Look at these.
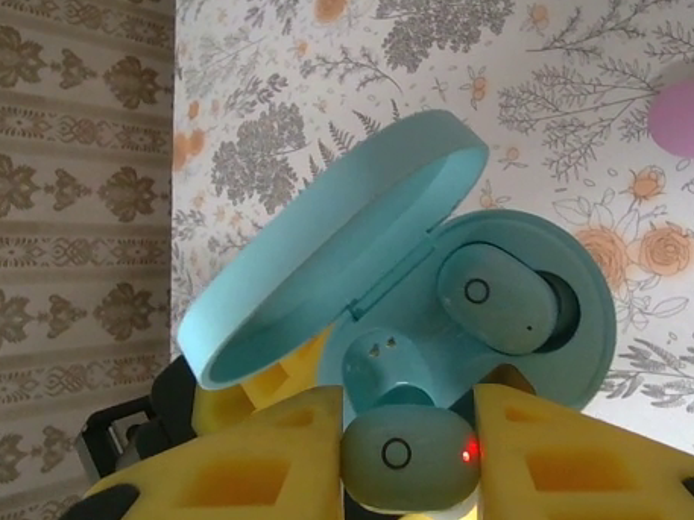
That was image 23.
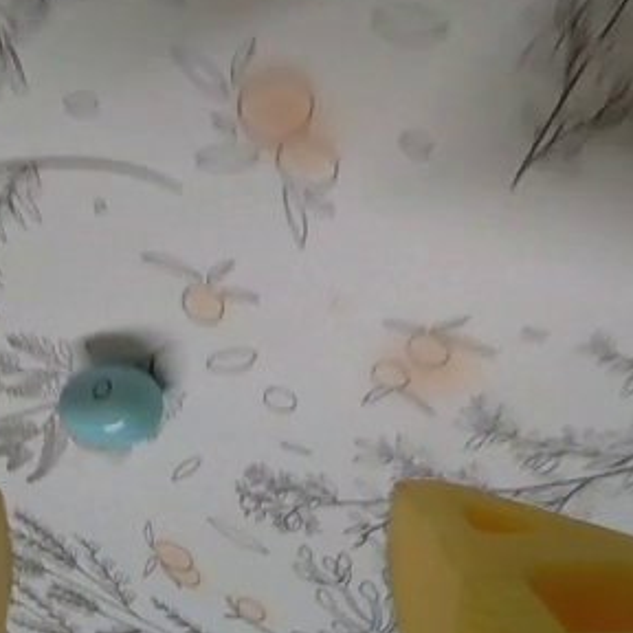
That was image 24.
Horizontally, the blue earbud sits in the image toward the left.
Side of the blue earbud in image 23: right.
